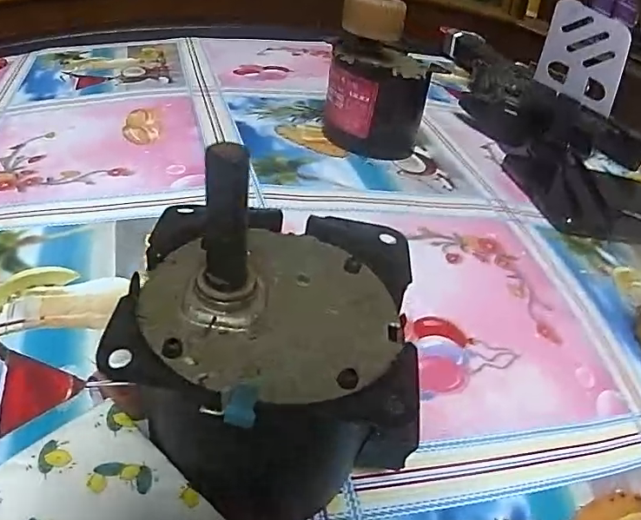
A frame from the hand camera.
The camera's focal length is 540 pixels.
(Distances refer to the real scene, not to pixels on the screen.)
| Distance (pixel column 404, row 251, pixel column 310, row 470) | 5.6 centimetres |
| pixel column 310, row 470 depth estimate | 11.0 centimetres |
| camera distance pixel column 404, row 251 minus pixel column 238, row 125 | -18.8 centimetres |
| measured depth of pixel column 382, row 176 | 29.3 centimetres |
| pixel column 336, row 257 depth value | 12.9 centimetres |
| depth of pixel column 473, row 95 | 38.1 centimetres |
